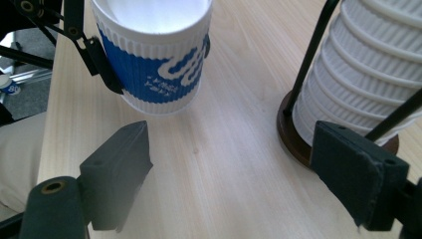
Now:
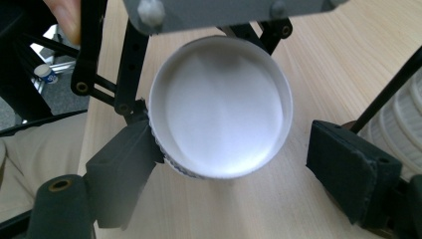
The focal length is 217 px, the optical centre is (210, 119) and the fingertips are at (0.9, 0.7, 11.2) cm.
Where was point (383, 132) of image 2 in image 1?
[319, 83]
